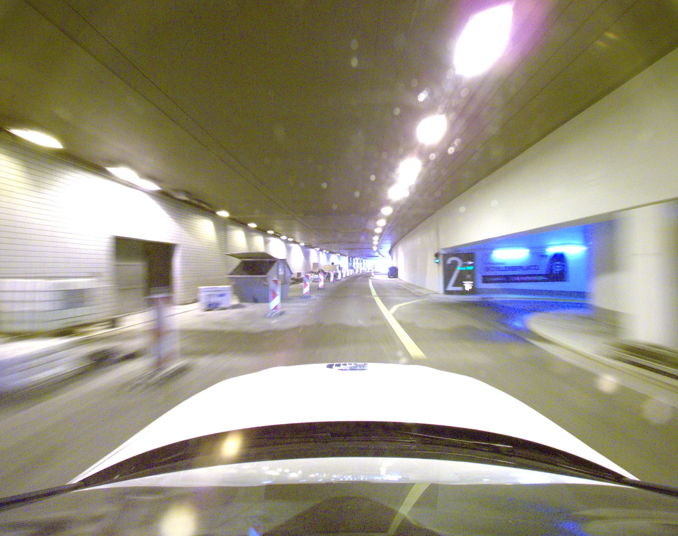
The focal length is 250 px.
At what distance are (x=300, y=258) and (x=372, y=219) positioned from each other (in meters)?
16.5

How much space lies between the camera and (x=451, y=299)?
11835 millimetres

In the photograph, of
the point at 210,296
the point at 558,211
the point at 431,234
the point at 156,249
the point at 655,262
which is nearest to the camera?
the point at 655,262

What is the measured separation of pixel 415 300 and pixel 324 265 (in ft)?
87.6

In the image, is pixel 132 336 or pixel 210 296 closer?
pixel 132 336

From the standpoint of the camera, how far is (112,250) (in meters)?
7.80

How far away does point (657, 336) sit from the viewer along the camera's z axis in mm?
3767

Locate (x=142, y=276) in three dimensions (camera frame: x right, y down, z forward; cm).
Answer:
(-713, 34, 899)

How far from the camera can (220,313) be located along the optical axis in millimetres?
8578

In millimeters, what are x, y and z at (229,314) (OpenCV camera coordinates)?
(-3845, 1588, 8558)

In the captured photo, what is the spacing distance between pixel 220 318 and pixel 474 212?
9373 mm

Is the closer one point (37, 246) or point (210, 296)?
point (37, 246)

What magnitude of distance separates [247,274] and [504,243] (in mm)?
12947

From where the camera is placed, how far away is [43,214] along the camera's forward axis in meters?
5.98

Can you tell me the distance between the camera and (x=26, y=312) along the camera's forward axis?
4913 millimetres

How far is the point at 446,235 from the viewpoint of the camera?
12234mm

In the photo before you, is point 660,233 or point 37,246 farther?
point 37,246

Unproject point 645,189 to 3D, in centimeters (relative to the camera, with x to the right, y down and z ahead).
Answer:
(455, -114, 382)

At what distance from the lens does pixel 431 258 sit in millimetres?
14899

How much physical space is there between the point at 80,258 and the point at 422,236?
16167mm

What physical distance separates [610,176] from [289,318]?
7775 mm

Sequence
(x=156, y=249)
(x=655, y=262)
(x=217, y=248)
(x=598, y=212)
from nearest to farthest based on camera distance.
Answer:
(x=655, y=262) < (x=598, y=212) < (x=156, y=249) < (x=217, y=248)

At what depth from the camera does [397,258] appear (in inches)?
1248
